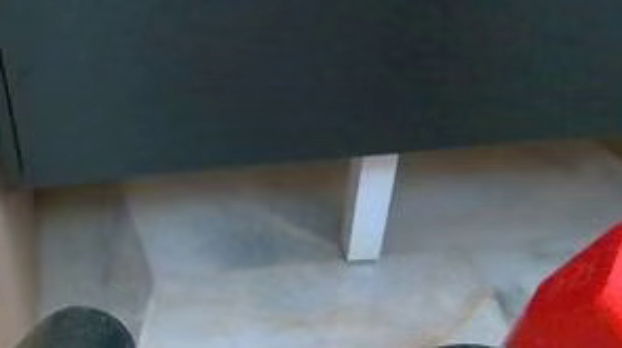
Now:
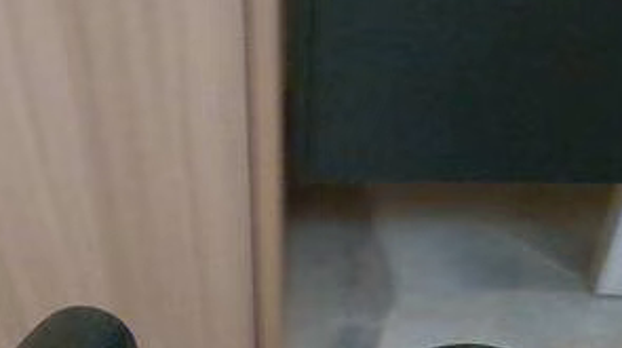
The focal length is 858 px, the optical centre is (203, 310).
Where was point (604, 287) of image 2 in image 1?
[354, 254]
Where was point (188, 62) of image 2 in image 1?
out of view
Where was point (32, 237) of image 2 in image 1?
out of view
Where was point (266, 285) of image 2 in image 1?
out of view
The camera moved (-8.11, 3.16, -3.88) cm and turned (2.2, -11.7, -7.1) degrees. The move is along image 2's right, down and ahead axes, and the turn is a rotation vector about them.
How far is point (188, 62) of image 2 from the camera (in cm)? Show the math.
Same point in image 1: out of view, so can't triangulate
Depth ~ 50.8 cm
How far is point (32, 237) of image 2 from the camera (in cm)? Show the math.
Same point in image 1: out of view, so can't triangulate
Depth ~ 61.8 cm
